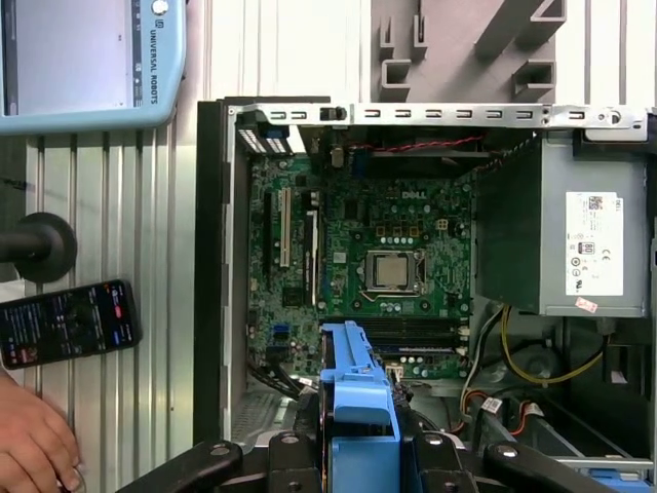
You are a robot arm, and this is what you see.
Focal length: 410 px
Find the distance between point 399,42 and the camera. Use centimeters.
It's about 45.3 centimeters away.
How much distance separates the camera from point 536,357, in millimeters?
Point 536,357 sits about 447 millimeters away.
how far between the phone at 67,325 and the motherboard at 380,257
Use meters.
Roughly 0.365 meters in a straight line.
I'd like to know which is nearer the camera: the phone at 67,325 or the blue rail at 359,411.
Going with the blue rail.
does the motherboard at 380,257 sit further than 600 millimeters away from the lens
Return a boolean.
false
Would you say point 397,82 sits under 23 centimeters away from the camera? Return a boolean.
false
